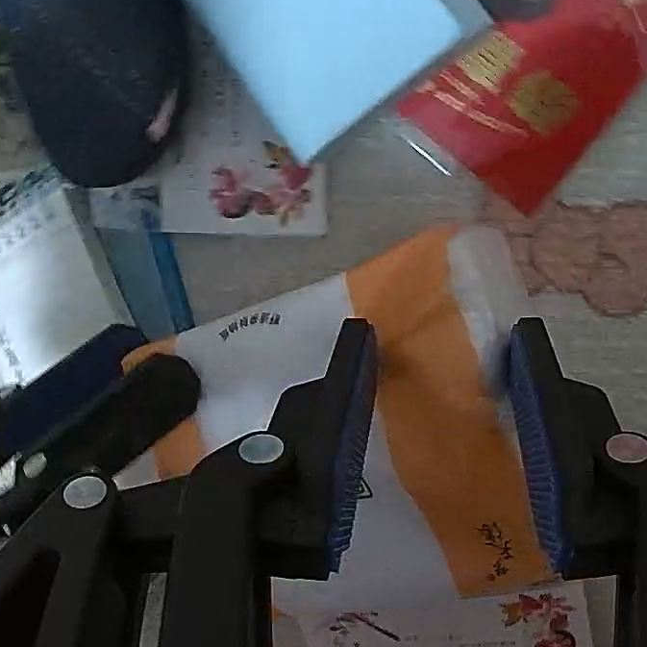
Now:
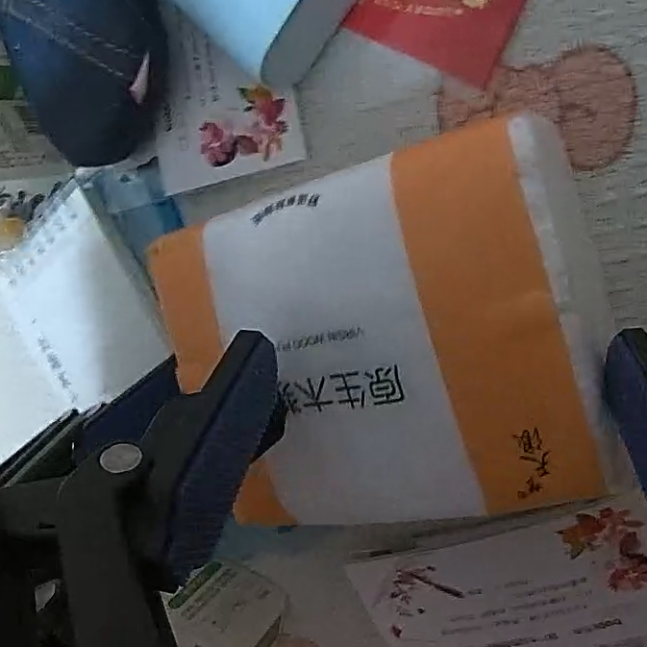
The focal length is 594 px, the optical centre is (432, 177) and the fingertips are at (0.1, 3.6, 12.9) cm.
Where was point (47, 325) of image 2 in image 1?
[7, 316]
